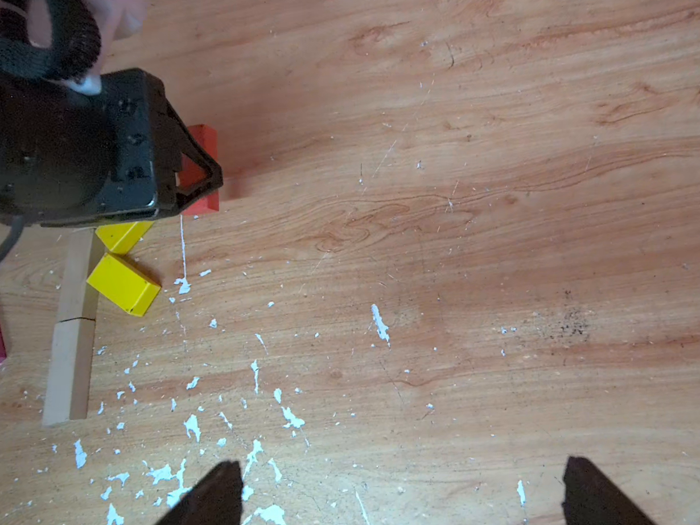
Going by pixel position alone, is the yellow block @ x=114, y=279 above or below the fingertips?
above
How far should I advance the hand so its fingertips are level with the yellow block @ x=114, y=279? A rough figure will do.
22 centimetres
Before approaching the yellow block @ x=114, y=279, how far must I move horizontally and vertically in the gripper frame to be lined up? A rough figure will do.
left 25 centimetres, down 7 centimetres
